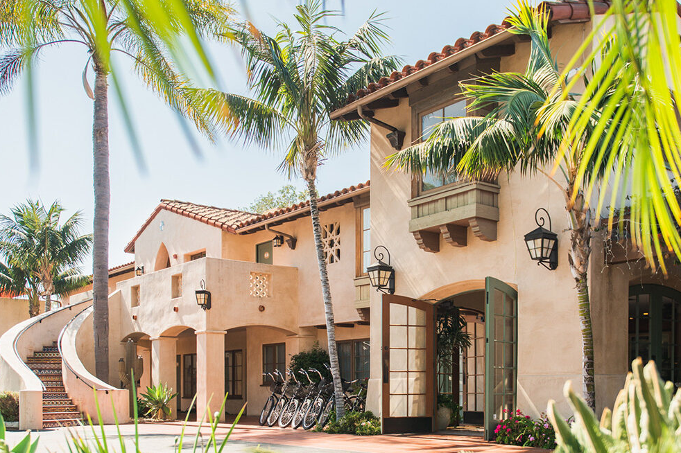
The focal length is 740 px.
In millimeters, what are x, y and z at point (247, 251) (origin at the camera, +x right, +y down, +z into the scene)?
(-2670, 710, 21284)

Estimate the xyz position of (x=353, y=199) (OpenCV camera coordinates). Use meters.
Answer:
(0.31, -0.64, 17.64)

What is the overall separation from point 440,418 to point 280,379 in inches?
215

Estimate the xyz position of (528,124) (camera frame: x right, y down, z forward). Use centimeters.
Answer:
(225, -123, 884)

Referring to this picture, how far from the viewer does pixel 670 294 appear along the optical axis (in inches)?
477

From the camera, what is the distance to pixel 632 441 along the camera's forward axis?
2.67 metres

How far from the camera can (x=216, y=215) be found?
22078 millimetres

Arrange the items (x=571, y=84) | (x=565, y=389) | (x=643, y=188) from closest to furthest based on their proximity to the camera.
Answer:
(x=643, y=188), (x=571, y=84), (x=565, y=389)

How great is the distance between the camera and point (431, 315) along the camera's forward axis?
13153mm

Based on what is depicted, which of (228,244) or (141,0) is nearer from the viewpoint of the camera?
(141,0)

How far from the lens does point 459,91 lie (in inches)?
482

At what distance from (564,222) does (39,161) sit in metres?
10.5

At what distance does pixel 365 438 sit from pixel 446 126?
17.6 feet

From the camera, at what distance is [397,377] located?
13094 mm

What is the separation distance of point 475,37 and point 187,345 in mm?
15586

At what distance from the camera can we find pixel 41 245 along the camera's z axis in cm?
2986

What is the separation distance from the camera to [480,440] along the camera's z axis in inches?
450

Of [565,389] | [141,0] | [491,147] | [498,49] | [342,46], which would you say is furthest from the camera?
[342,46]

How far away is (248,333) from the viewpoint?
21287 millimetres

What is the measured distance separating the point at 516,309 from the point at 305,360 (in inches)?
286

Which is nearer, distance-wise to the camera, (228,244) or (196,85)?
(196,85)

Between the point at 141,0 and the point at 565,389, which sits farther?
the point at 565,389

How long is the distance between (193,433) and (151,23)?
13.7 meters
